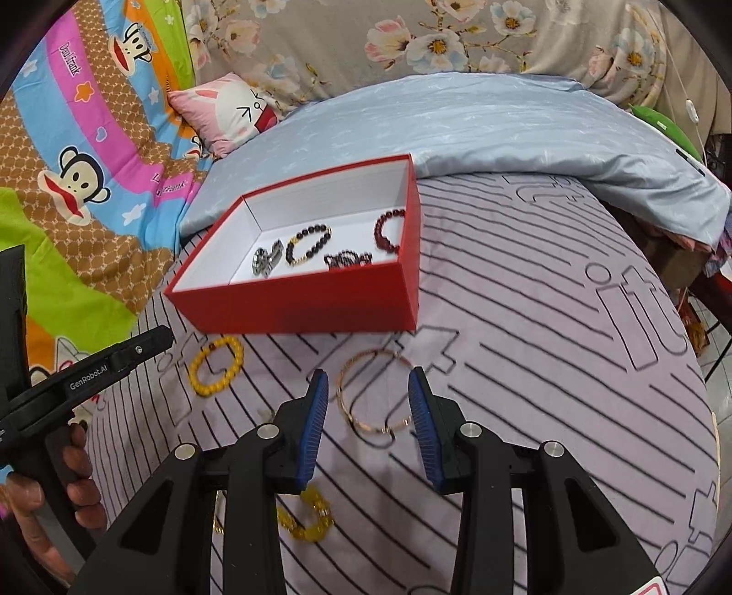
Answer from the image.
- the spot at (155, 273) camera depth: 414mm
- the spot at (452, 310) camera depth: 206mm
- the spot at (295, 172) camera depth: 408mm
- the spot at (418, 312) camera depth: 213mm
